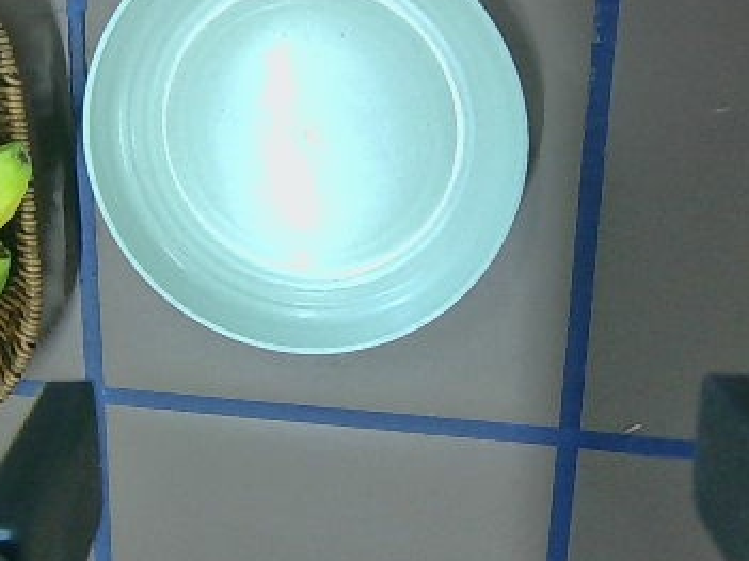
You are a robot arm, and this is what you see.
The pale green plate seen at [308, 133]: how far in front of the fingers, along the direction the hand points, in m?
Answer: ~0.298 m
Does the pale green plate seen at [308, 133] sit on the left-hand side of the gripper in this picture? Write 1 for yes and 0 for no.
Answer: 1
